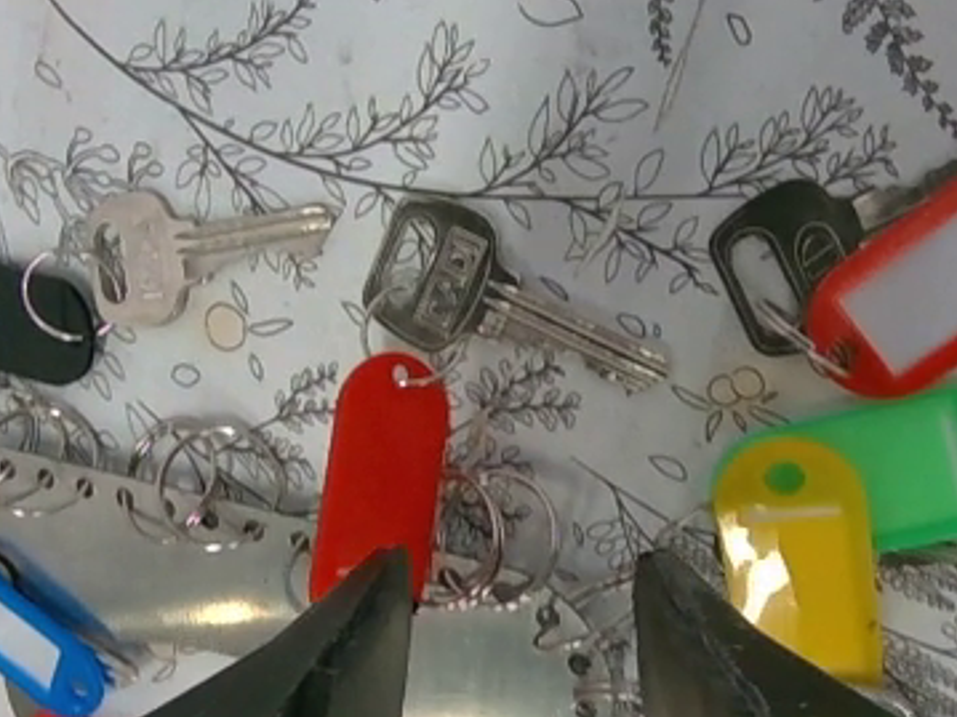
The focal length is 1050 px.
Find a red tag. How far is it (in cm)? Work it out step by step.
Pixel: (385, 470)
Edge pixels: (326, 472), (440, 489)
Size in pixels = √((440 - 326)² + (489 - 472)²) = 115 px
Real size ≈ 1.9 cm
Distance from the camera = focal length × real size / size in pixels = 1050 × 1.9 / 115 = 17.3 cm
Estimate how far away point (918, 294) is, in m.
0.146
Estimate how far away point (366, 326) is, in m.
0.174
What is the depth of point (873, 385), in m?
0.152
